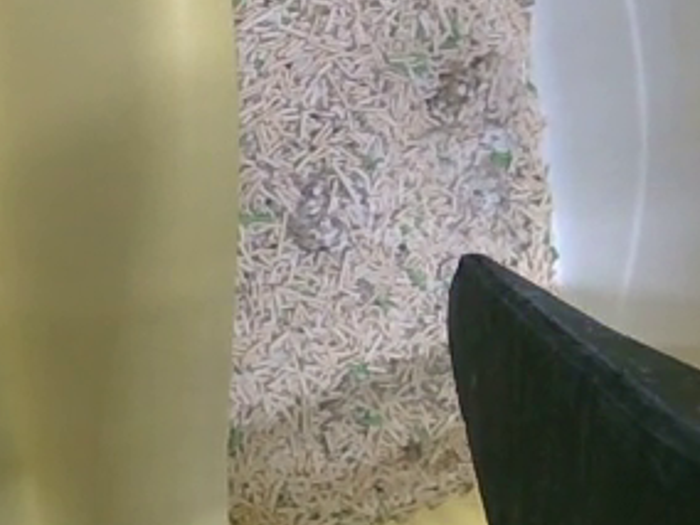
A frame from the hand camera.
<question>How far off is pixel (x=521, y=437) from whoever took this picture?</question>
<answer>I'd say 120 millimeters.</answer>
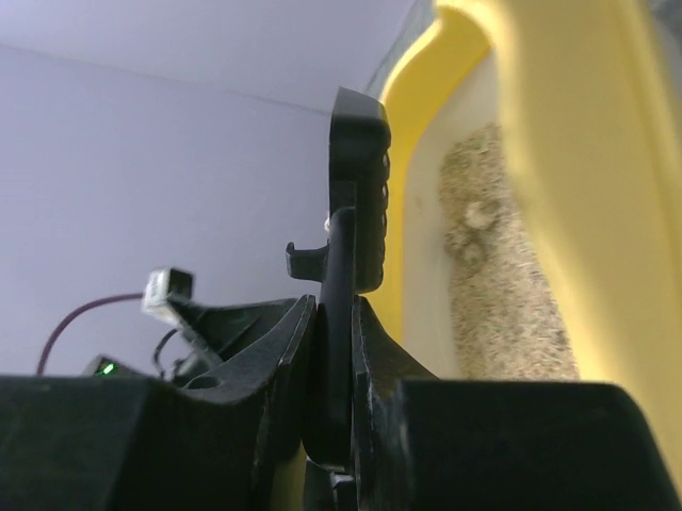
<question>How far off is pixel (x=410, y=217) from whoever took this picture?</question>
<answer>I'd say 440 millimeters.</answer>
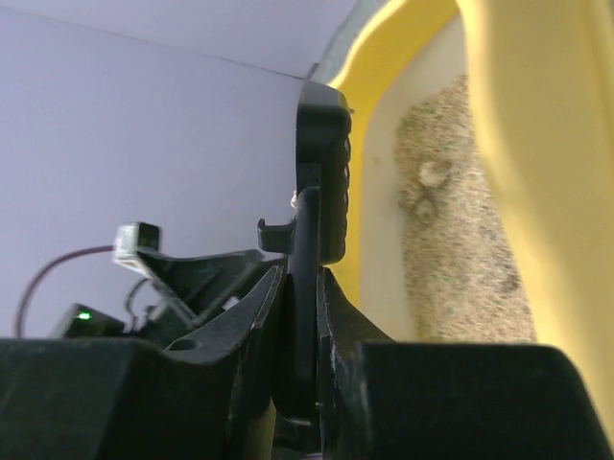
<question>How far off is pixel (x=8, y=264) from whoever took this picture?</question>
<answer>I'd say 693 millimeters.</answer>
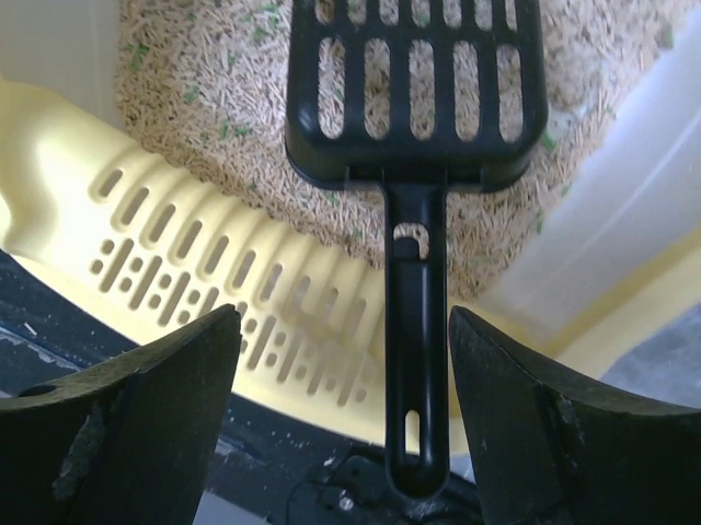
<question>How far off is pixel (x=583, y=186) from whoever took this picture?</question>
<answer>I'd say 219 millimeters.</answer>
